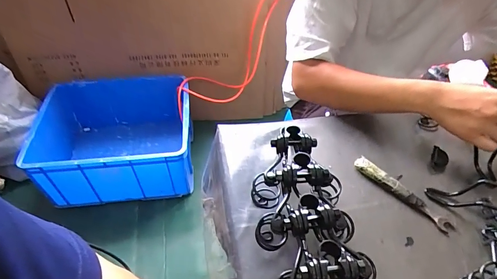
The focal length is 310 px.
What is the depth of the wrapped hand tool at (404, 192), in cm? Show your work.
Edges: (355, 159), (453, 230)
Physical size across the line of sight ≈ 19.5 cm
Size in the image = sqrt((453 - 355)^2 + (230 - 159)^2) = 121 px
Depth = focal length * physical size / size in the image = 310 * 19.5 / 121 = 50.0 cm
